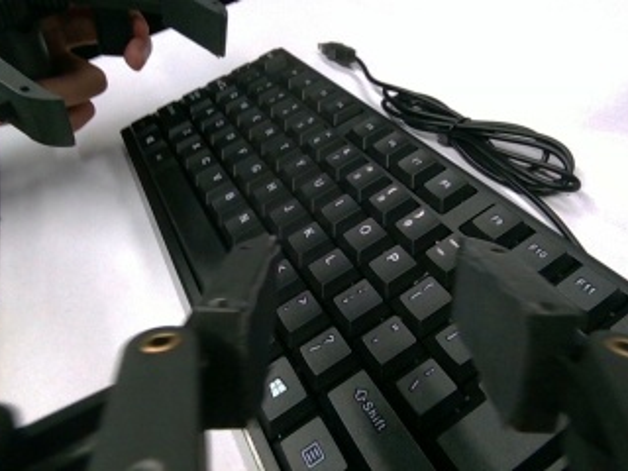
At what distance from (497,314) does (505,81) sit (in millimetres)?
217

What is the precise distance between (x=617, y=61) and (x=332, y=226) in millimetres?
201

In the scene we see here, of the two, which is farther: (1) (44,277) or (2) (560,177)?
(1) (44,277)

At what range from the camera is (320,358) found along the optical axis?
0.141m

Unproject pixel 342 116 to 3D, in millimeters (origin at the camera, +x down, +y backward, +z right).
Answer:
(-63, -228, 15)

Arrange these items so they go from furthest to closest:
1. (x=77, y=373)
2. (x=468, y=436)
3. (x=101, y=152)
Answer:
(x=101, y=152)
(x=77, y=373)
(x=468, y=436)

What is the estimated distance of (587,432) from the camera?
0.200 feet

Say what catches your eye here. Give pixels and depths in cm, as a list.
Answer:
- USB plug (336, 50): 30.4 cm

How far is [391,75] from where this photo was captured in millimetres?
283

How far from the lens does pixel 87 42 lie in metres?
0.246

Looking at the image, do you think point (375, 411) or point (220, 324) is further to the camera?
point (375, 411)

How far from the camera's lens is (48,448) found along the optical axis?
58 millimetres

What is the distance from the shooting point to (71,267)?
0.227 metres

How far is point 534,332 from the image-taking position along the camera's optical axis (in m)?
0.068

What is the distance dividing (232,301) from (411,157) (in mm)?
139

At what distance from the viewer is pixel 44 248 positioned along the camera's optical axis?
9.61 inches

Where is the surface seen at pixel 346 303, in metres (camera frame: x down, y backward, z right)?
(0.024, -0.151, 0.012)

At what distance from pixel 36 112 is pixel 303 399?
13.6cm
